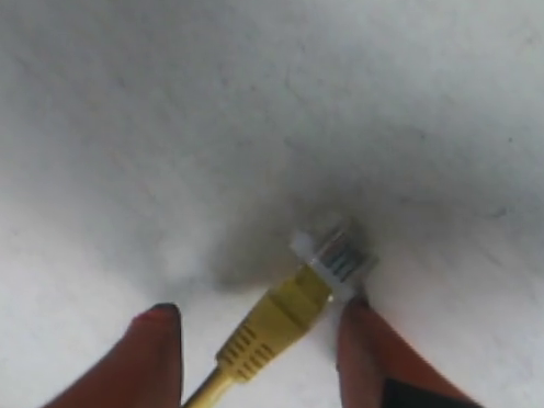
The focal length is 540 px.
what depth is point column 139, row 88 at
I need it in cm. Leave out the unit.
12.2
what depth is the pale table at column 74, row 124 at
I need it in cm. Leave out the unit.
13.1
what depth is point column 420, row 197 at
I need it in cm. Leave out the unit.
11.0
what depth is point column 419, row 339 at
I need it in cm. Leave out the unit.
12.1
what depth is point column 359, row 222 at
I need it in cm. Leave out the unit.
11.6
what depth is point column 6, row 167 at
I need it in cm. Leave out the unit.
14.3
